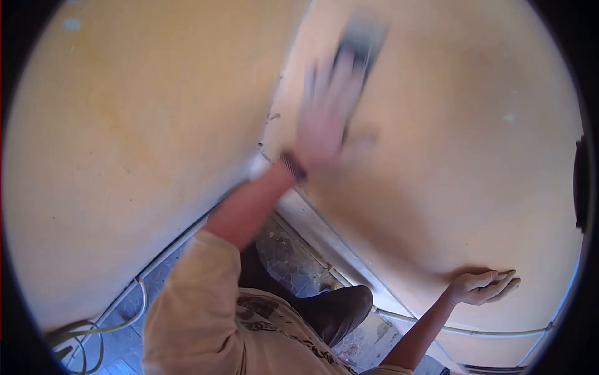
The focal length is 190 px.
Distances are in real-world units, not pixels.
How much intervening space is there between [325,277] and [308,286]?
0.082 m

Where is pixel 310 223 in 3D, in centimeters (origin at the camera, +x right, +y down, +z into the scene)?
(4.4, 11.9, 58.1)

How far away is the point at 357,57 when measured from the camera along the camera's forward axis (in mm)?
157

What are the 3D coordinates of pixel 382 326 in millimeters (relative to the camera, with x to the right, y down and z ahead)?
(460, 752, 726)

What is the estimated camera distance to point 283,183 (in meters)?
0.288

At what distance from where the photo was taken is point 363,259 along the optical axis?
49.5cm

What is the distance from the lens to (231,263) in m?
0.249

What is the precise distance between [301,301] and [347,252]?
0.198 meters

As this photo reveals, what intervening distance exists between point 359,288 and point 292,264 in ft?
0.925

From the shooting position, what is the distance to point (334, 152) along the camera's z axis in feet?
0.811

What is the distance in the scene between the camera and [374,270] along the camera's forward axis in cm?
49.0

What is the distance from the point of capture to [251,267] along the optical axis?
53.3 centimetres

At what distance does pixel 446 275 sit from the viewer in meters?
0.244

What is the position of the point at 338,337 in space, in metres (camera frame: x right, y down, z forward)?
(0.124, 0.446, 0.416)

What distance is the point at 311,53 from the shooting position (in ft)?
0.648
